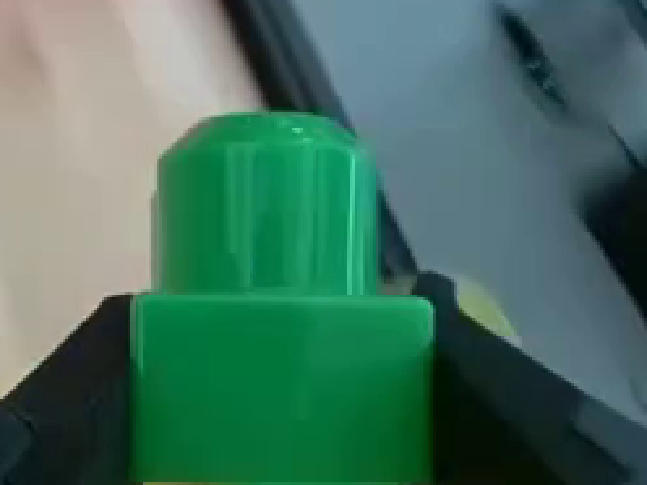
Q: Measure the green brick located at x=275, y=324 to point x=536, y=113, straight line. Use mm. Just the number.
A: 2569
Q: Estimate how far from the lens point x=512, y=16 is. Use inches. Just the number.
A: 109.2
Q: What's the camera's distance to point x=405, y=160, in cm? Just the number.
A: 204.4
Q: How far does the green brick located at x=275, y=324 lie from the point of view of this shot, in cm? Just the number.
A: 8.9
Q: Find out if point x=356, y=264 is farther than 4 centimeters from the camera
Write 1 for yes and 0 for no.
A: 1
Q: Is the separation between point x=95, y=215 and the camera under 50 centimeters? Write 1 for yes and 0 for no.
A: 1
